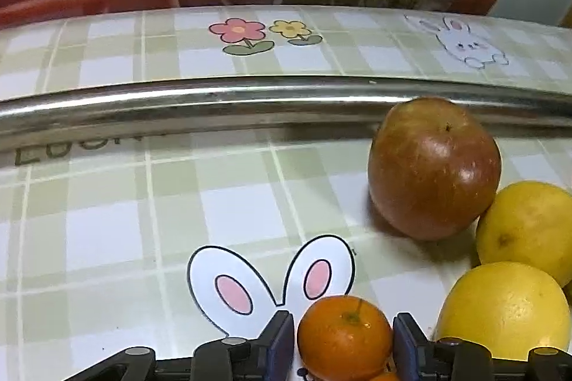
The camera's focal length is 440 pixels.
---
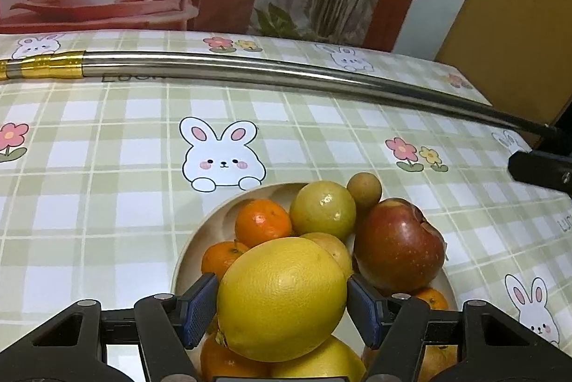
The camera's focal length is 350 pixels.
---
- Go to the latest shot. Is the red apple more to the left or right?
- Right.
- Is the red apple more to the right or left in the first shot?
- Right.
